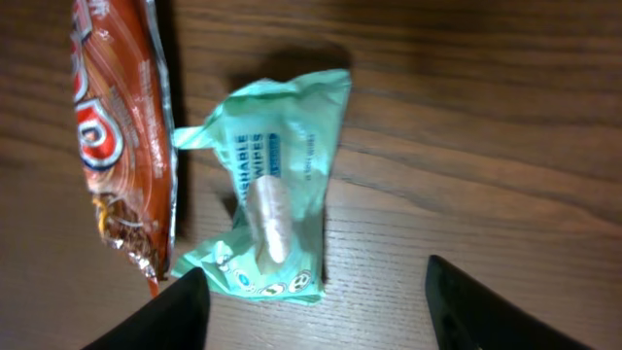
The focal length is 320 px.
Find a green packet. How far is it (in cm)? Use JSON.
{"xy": [268, 130], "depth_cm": 13.0}
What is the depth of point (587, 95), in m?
0.141
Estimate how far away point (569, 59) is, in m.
0.139
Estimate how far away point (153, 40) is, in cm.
14.7
